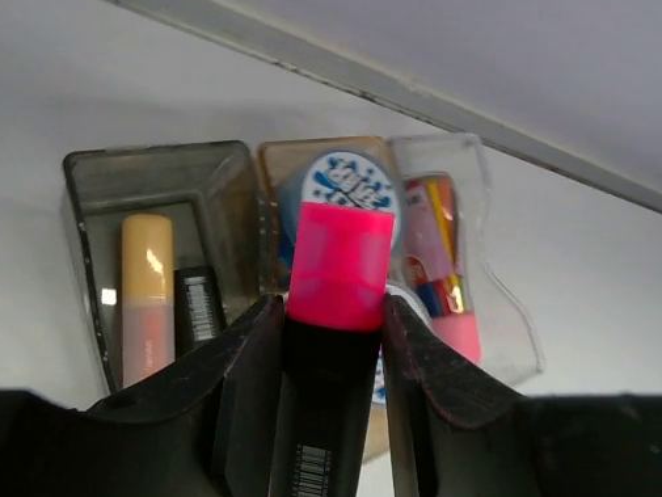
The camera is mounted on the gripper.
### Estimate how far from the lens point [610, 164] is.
The depth is 554 mm.

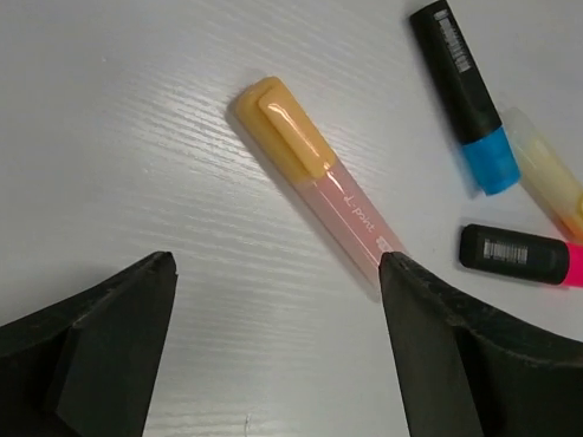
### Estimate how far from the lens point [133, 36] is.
The depth is 170 mm.

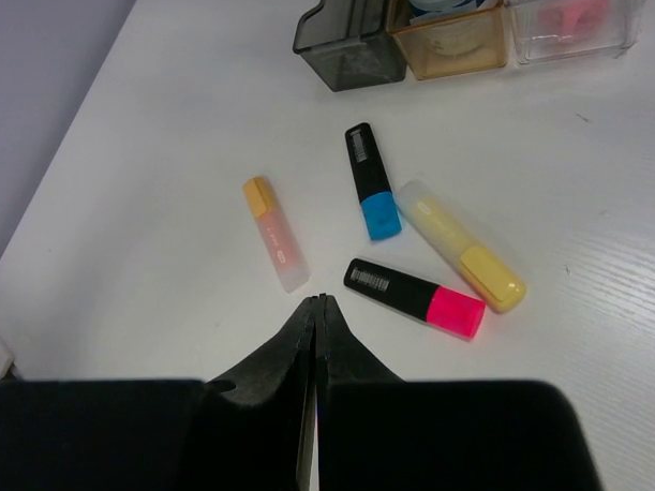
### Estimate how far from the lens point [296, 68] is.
The depth is 433 mm.

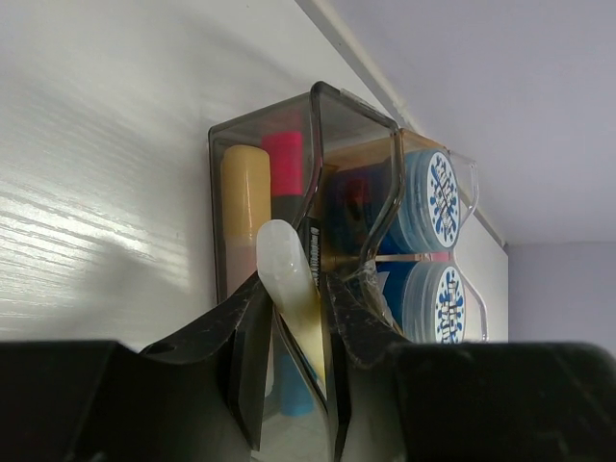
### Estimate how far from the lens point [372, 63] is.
The depth is 347 mm.

